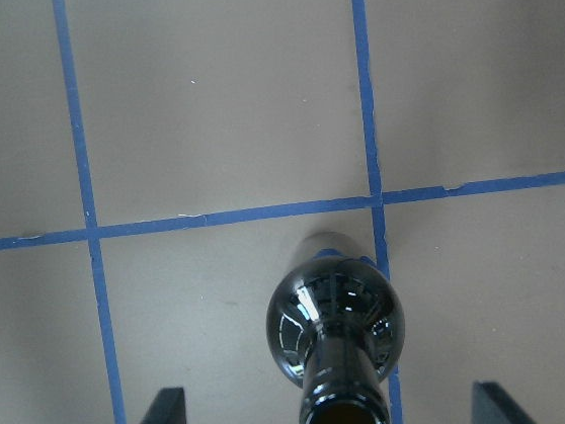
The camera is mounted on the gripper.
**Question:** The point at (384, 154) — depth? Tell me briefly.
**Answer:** Estimated at 37.9 cm.

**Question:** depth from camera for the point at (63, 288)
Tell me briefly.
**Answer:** It's about 41.1 cm away.

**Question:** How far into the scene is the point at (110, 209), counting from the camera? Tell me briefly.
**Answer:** I'd say 40.2 cm.

